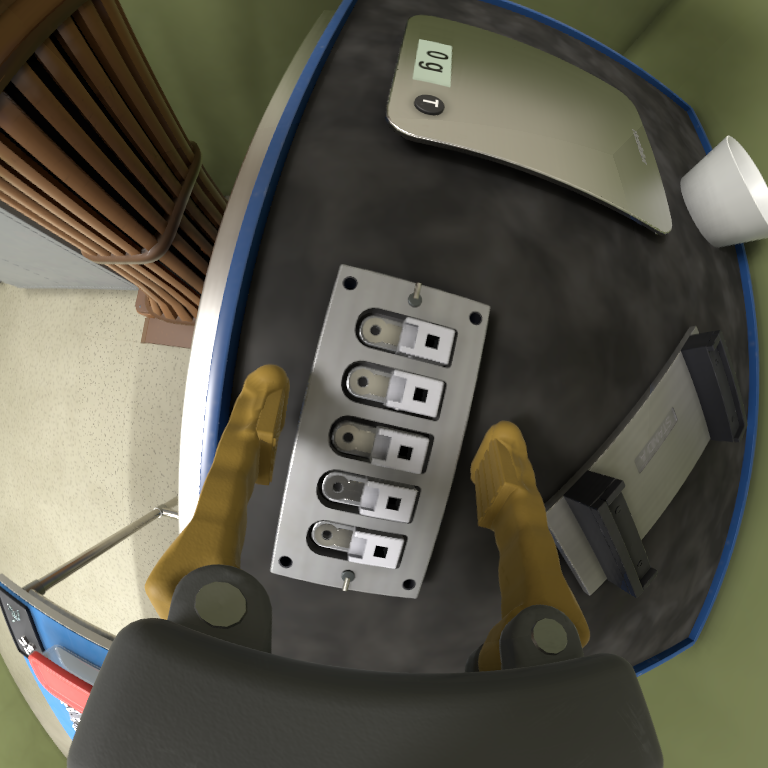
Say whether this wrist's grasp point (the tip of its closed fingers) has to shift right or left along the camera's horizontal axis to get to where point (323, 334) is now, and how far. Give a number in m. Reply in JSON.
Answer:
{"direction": "left", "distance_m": 0.026}

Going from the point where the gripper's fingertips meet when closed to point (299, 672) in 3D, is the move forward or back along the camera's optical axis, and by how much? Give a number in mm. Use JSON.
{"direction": "back", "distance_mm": 104}

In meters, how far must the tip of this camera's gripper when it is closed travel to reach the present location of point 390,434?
0.005

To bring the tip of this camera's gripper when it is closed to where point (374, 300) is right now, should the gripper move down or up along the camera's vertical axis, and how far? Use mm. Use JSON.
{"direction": "up", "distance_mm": 53}

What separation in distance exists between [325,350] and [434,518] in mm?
88

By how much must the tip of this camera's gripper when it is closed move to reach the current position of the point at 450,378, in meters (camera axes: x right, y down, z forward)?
(0.028, -0.019, 0.010)

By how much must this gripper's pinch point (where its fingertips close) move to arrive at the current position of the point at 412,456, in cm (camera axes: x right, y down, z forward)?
(1.1, 1.3, 0.4)

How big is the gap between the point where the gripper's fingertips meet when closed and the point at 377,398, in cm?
1.6

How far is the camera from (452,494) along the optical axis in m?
0.159

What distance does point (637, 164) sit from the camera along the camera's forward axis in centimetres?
16.7

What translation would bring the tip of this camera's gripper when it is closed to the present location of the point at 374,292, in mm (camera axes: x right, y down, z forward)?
(-5, -56, 8)

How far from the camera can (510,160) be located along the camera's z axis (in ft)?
0.499

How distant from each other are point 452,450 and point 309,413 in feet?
0.208

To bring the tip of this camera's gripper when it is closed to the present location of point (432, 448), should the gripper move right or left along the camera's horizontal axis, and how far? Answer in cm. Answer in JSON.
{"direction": "right", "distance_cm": 2.0}

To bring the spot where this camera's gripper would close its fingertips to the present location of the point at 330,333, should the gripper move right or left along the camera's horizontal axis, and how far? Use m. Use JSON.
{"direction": "left", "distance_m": 0.023}

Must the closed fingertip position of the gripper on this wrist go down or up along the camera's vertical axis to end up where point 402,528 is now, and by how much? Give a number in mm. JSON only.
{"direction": "down", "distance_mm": 47}

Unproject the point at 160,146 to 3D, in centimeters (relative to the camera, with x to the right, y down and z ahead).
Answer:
(-34.2, -36.3, 34.7)

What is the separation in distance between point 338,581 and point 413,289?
136 millimetres

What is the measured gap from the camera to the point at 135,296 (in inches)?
40.56

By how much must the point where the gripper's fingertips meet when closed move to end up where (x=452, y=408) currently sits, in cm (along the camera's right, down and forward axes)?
(2.9, -0.6, 0.9)
